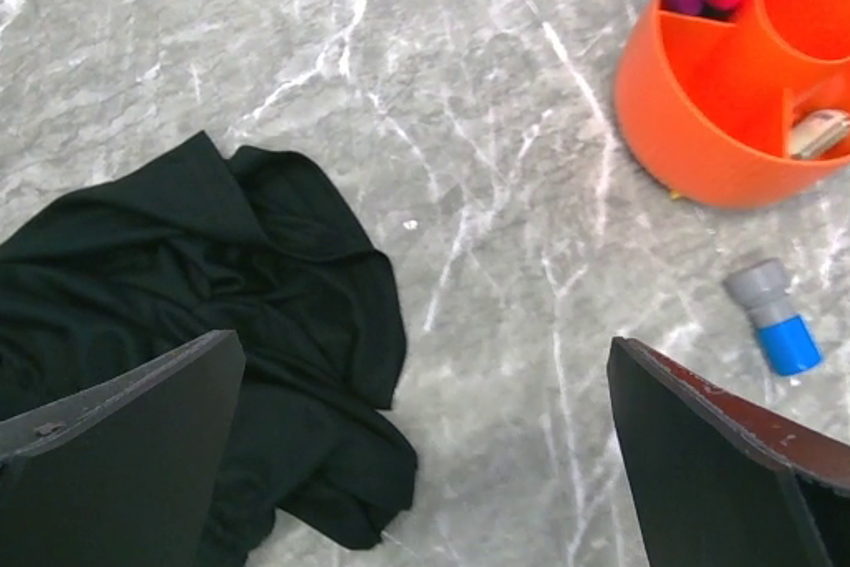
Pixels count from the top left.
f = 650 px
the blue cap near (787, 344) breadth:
2.8 cm.
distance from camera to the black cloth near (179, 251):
35.6 cm.
